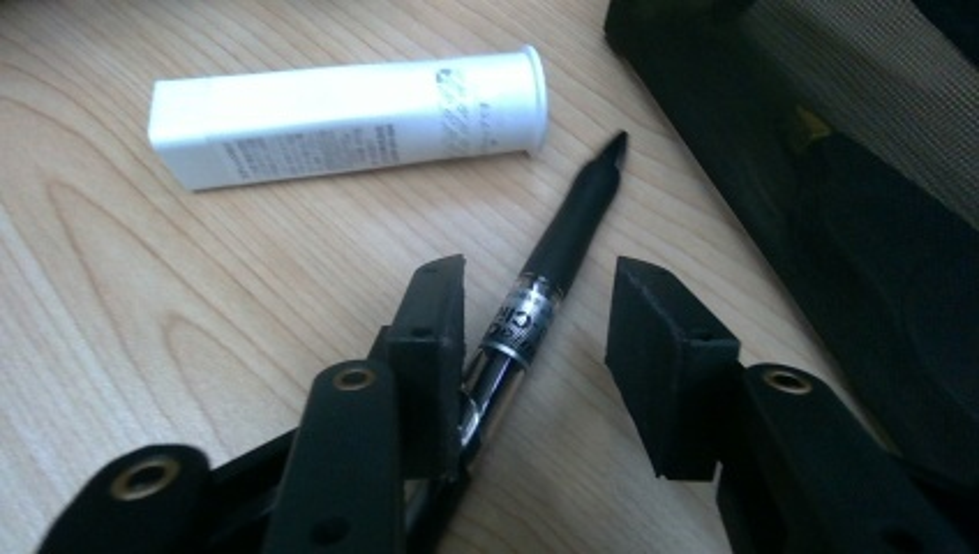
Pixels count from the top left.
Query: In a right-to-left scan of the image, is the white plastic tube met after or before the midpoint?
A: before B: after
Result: B
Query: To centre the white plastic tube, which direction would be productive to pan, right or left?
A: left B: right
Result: A
